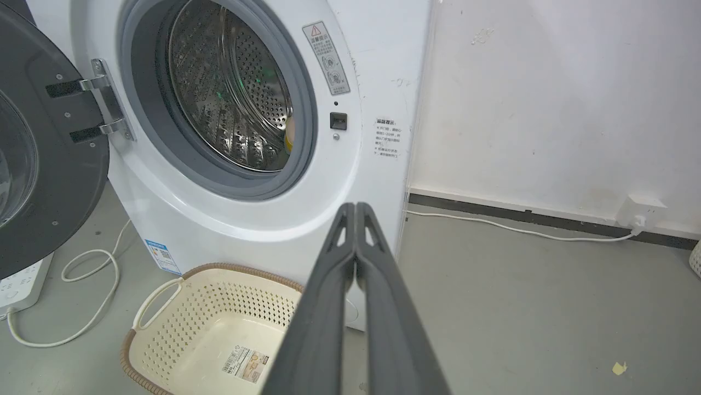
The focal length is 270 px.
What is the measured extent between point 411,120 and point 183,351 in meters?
0.64

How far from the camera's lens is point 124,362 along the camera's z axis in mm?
403

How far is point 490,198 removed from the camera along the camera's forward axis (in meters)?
0.89

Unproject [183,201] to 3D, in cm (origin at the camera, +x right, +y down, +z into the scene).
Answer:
(-33.7, 1.3, 54.4)

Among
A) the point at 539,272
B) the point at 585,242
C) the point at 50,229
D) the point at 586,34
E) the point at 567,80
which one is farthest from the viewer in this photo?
the point at 585,242

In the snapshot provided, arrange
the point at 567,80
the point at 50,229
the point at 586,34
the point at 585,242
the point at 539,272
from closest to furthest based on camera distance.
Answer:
the point at 50,229
the point at 586,34
the point at 567,80
the point at 539,272
the point at 585,242

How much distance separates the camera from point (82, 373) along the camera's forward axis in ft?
1.73

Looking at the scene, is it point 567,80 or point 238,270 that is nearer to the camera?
point 238,270

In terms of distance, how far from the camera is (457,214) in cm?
93.6

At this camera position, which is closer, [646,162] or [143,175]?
[143,175]

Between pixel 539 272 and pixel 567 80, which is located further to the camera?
pixel 539 272

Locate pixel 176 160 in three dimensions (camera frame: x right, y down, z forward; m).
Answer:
(-0.317, -0.064, 0.489)

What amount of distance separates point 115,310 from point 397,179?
0.78m

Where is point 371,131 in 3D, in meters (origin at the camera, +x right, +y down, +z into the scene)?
(0.027, -0.077, 0.327)

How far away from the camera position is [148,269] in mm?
755

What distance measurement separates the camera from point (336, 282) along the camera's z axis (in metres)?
0.07

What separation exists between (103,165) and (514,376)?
2.912 feet

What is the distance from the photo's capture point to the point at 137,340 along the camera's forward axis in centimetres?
45.1

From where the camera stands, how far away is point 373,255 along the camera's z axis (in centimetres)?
8.1

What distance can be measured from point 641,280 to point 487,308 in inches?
18.77

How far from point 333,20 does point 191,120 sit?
394mm

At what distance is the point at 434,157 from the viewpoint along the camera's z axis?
0.88 m

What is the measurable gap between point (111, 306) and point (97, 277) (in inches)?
5.37
